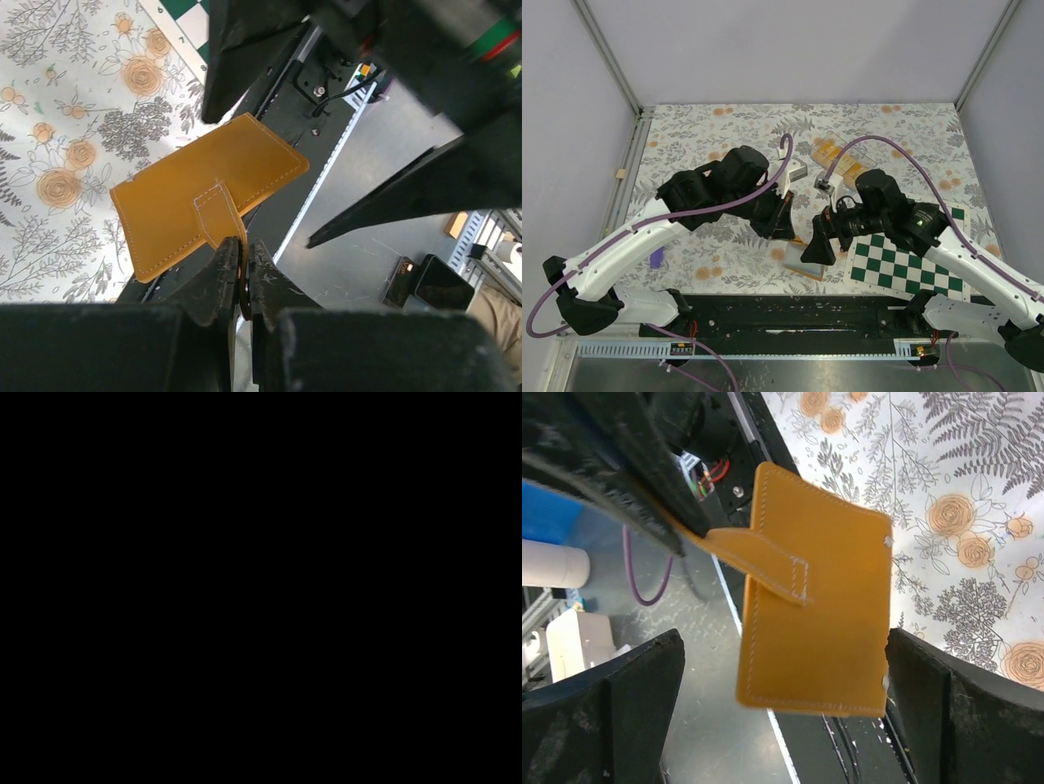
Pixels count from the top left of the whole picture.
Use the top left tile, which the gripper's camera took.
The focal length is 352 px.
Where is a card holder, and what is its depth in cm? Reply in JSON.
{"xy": [186, 184], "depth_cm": 20.3}
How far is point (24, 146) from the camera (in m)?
0.340
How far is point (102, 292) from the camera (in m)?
0.388
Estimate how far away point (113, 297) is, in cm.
39.4
